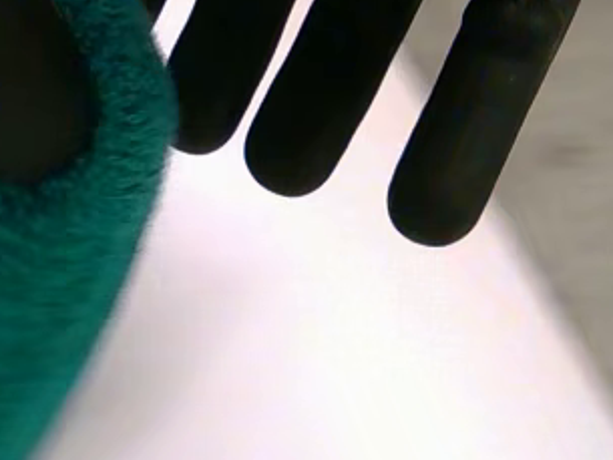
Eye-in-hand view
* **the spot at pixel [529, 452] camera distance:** 529 millimeters
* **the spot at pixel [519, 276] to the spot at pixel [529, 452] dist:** 160 millimeters
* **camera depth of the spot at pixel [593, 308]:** 662 millimeters
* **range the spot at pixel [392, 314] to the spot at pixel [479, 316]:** 104 millimeters
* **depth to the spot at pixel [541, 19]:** 124 millimeters
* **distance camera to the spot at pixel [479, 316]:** 567 millimeters
